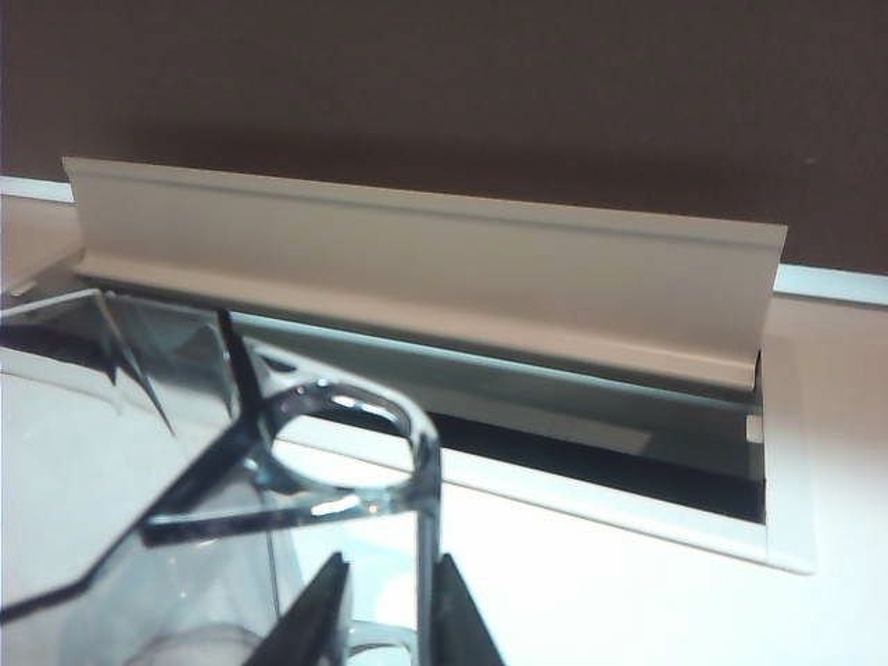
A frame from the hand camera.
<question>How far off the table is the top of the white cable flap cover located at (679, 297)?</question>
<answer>0.052 metres</answer>
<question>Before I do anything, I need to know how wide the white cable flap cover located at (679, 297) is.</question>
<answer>0.063 metres</answer>
